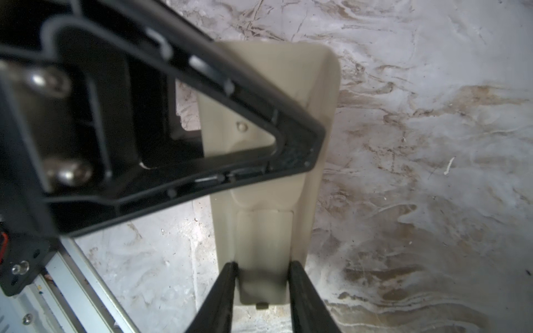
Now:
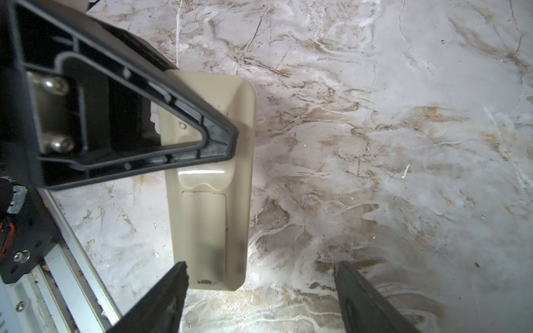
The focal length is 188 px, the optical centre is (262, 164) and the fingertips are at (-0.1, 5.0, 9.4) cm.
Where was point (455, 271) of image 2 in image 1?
[503, 279]
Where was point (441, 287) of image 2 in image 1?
[486, 297]
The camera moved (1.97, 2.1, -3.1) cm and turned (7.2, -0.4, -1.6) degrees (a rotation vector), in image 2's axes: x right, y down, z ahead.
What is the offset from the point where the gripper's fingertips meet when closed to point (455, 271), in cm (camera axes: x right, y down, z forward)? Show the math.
Match in image 1: (503, 279)
Lens distortion: small
With the camera's turn undone = (503, 279) rotated by (-7.2, 0.4, 1.6) degrees = (526, 323)
Shift in x = 526 - 455 = 71 px
Pixels from centre = 526 - 262 = 264 px
Depth = (focal length * move right - pixels from centre * move ahead) / shift = (188 * 1.97 - 264 * (-3.1)) / 71 = (370.36 - (-818.4)) / 71 = 1188.76 / 71 = 16.7 cm
Right of the camera ≈ 17.3 cm
Down from the camera ≈ 8.9 cm
Offset = (right, down, depth) - fingertips = (17.3, 8.9, 16.7) - (-0.1, 5.0, 9.4) = (17.4, 3.9, 7.3) cm
Is that point where the fingertips would close? no
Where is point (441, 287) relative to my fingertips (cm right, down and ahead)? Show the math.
Match in image 1: (486, 297)
Lens distortion: small
With the camera's turn undone = (486, 297) rotated by (-7.2, 0.4, 1.6) degrees = (510, 345)
Shift in x = 510 - 441 = 69 px
Pixels from centre = 510 - 262 = 248 px
Depth = (focal length * move right - pixels from centre * move ahead) / shift = (188 * 1.97 - 248 * (-3.1)) / 69 = (370.36 - (-768.8)) / 69 = 1139.16 / 69 = 16.5 cm
Right of the camera ≈ 15.8 cm
Down from the camera ≈ 10.2 cm
Offset = (right, down, depth) - fingertips = (15.8, 10.2, 16.5) - (-0.1, 5.0, 9.4) = (15.9, 5.2, 7.1) cm
Is that point where the fingertips would close? no
